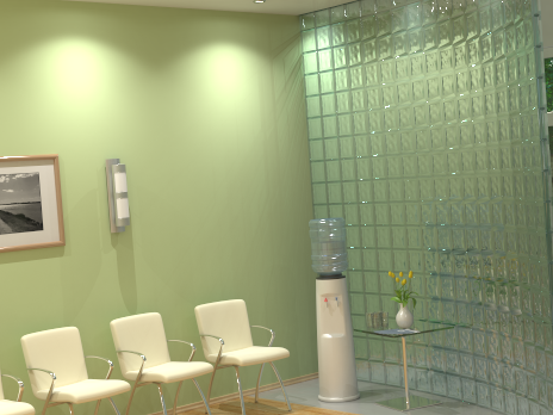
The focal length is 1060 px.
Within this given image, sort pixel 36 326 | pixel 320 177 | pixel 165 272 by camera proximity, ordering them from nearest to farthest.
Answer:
pixel 36 326, pixel 165 272, pixel 320 177

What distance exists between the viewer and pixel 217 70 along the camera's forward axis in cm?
909

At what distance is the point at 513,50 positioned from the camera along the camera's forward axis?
23.8ft

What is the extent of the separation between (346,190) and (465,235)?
1563 mm

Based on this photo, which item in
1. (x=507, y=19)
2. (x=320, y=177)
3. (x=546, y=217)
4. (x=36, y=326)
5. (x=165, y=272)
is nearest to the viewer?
(x=546, y=217)

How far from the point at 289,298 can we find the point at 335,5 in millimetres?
2649

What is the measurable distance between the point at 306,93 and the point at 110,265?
2.62m

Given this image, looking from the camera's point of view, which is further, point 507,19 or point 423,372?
point 423,372

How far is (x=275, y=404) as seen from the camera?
876 centimetres

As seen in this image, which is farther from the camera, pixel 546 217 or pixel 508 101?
pixel 508 101

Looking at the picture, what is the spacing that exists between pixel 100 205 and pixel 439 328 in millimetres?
2814

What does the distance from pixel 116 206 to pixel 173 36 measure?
157 cm

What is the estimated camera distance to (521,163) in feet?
23.9

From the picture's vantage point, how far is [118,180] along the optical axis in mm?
8218

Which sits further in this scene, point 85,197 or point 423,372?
point 423,372

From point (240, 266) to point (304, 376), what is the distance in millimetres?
1274

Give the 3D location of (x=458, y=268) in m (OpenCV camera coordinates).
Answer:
(1.43, 0.48, 8.31)

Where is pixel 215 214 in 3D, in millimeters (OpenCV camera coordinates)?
(-526, 56, 9032)

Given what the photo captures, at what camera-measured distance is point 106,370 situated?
8250 mm

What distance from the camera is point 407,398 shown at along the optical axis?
845cm

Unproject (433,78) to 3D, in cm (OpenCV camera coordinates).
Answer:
(124, -103, 841)

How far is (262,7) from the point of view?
9.16m

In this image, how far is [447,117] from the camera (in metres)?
8.29
